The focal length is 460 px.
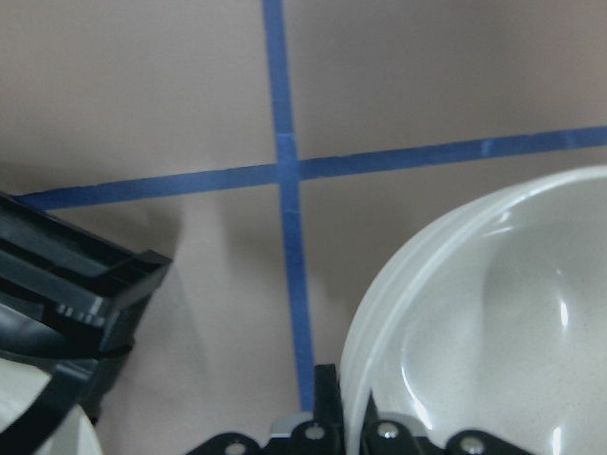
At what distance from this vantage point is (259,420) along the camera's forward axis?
24.6 cm

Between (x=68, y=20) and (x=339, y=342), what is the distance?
7.94 inches

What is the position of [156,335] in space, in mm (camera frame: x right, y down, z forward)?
(-75, 56, 236)

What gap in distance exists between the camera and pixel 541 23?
21.6cm

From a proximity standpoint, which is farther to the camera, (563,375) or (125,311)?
(125,311)

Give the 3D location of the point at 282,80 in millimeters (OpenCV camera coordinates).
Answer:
(-10, -70, 216)

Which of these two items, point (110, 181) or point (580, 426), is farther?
point (110, 181)

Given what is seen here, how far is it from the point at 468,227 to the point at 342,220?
0.333 feet

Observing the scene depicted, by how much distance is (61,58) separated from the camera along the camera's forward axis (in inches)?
8.32

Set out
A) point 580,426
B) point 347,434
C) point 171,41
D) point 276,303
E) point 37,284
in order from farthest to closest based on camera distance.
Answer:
point 276,303, point 171,41, point 580,426, point 37,284, point 347,434

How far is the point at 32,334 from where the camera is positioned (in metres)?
0.20

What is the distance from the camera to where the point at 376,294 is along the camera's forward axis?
149 mm

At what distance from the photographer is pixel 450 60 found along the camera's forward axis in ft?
0.71

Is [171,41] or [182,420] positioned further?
[182,420]

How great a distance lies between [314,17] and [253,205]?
0.09 meters

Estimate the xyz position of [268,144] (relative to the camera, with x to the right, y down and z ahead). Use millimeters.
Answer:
(-17, -40, 221)

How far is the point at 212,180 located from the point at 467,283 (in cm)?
12.6

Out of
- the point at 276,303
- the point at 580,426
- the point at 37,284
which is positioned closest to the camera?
the point at 37,284

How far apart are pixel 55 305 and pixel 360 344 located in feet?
0.50

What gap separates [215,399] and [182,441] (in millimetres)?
31

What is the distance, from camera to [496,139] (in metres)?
0.23

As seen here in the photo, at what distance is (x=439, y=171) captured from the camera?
0.23 meters

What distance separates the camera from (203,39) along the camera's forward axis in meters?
0.21
